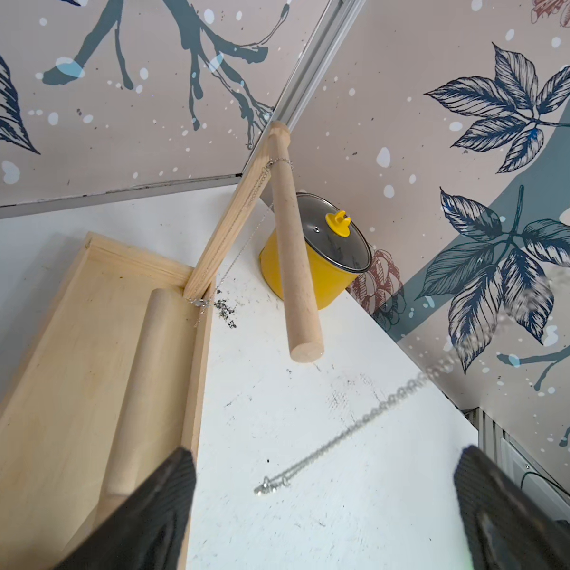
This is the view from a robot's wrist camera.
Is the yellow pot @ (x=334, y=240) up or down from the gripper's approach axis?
down

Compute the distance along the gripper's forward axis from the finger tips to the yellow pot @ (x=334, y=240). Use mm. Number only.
418

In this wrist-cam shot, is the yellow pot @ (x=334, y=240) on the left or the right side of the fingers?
right

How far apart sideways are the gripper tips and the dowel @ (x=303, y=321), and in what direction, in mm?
11 left

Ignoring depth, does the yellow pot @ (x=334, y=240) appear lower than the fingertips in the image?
no

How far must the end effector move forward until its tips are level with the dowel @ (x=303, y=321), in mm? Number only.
73

